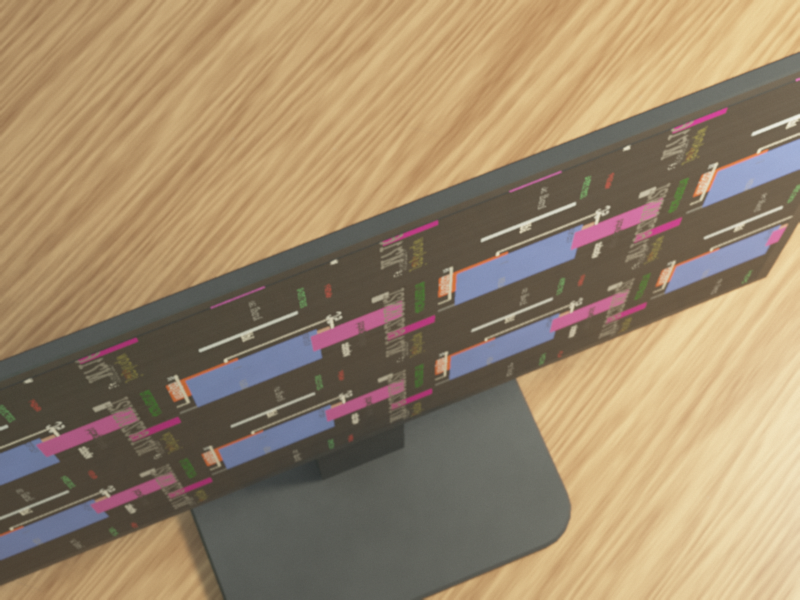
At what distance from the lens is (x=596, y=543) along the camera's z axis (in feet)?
3.407

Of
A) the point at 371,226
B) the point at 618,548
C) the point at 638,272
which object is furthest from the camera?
the point at 618,548

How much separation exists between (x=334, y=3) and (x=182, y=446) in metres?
0.445

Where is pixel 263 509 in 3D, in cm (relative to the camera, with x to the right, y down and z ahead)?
(-8.4, 12.9, 103.7)

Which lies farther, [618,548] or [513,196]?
[618,548]

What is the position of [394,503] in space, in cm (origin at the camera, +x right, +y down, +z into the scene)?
(-0.3, 12.5, 103.7)

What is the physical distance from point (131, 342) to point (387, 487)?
0.410m

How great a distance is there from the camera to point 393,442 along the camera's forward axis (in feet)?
3.362

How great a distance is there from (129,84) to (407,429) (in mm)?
308

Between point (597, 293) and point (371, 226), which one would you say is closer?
point (371, 226)

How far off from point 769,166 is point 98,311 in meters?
0.486

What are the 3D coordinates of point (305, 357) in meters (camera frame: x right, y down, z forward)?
(-0.043, 0.026, 0.762)

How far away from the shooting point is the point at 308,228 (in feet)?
3.630

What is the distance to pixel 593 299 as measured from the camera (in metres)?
0.867

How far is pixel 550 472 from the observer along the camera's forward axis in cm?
104.3

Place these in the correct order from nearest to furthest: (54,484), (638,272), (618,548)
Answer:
(54,484) < (638,272) < (618,548)

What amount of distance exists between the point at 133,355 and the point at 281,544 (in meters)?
0.384

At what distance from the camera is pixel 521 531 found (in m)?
1.031

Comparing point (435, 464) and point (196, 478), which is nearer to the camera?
point (196, 478)

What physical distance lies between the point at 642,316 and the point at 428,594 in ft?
0.726

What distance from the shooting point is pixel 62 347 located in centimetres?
64.1

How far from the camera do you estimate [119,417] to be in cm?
73.4

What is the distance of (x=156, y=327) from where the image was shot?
65.2 centimetres
